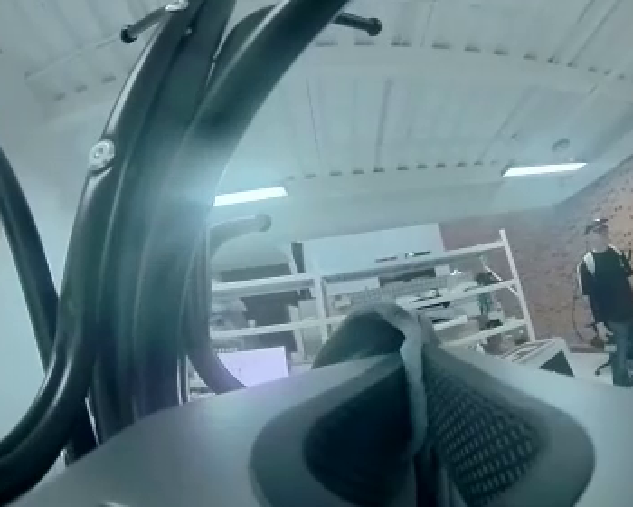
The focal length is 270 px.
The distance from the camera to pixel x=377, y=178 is 291 centimetres.
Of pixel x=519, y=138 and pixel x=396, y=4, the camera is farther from pixel x=519, y=138.
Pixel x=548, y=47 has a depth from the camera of 112 centimetres.
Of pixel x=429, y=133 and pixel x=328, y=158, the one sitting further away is pixel x=328, y=158.
